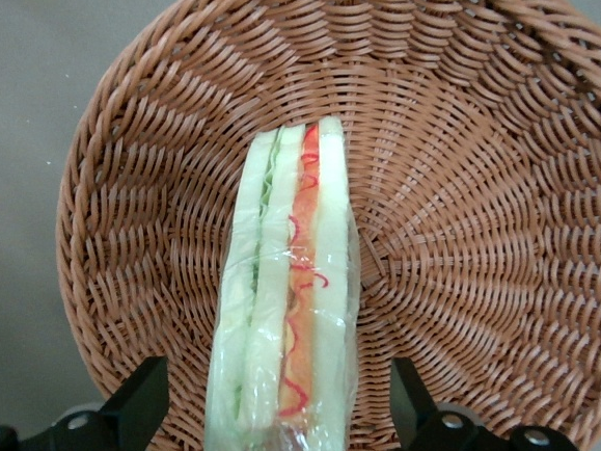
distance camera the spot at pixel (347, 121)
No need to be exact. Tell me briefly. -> Roughly 22 centimetres from the viewpoint.
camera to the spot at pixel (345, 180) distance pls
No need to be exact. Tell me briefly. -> It's about 18 centimetres away.
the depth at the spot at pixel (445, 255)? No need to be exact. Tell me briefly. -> Maybe 23 centimetres.
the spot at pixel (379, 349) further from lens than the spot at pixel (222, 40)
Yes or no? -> yes
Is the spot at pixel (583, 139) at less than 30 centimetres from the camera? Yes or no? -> yes
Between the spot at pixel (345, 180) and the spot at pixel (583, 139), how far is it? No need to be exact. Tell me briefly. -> About 11 centimetres.
